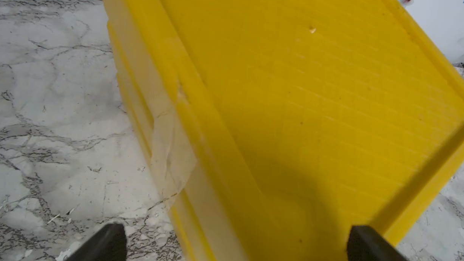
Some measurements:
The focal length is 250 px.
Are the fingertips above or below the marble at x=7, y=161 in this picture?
Below

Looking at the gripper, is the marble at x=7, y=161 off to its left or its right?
Left

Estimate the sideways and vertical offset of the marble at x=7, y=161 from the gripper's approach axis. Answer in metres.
Left 0.236 m, down 0.088 m

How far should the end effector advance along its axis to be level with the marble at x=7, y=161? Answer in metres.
0.141 m

